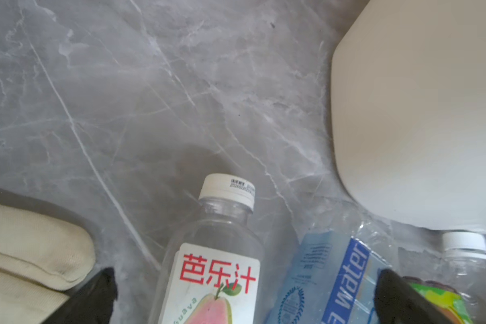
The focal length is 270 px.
Question: If the jaws kept going straight ahead, would they pass within 0.04 meters of the soda bottle at (x=331, y=304)? (Y/N)
Answer: N

Question: fingertips to the guava bottle at (x=206, y=296), full move in tool frame pls
Answer in metres.
Answer: 0.021 meters to the left, 0.059 meters down, 0.036 meters forward

Question: What's the remaining forward stroke to the soda bottle at (x=331, y=304) in metres?
Answer: 0.039 meters

